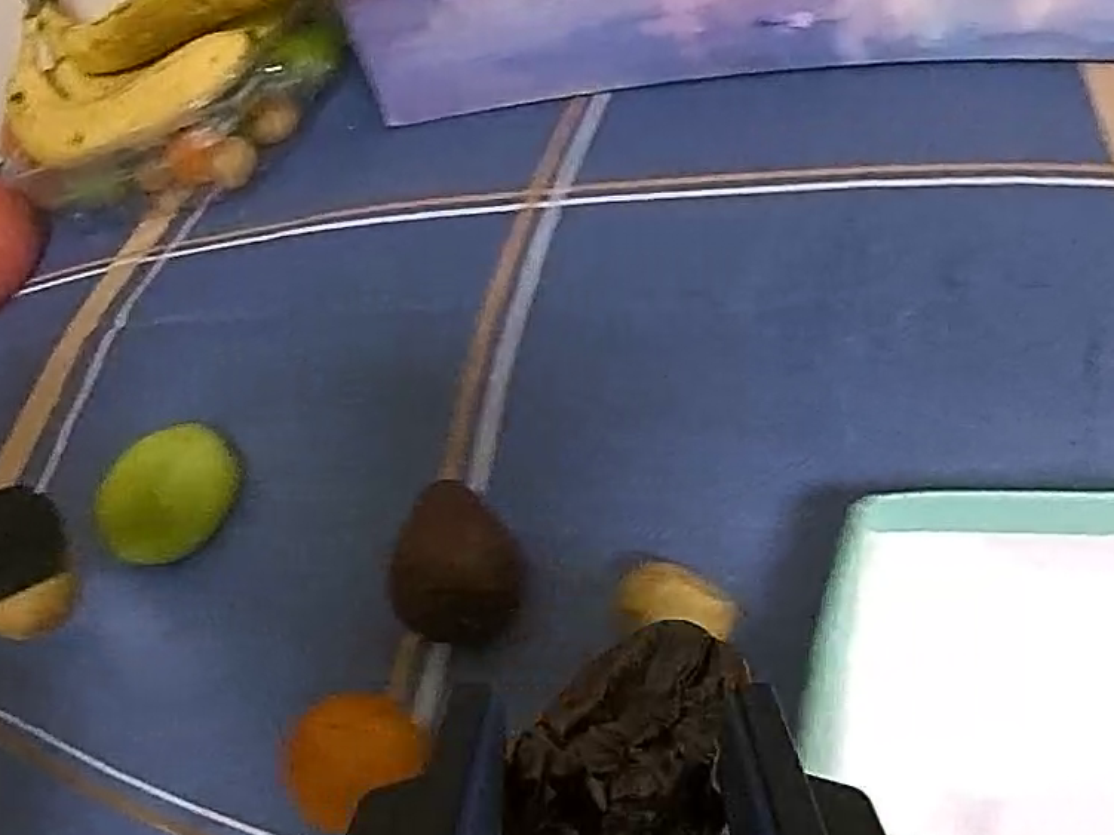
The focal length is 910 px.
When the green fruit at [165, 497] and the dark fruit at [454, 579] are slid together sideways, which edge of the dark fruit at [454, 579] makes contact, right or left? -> left
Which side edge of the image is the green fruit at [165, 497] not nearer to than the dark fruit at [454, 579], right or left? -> right
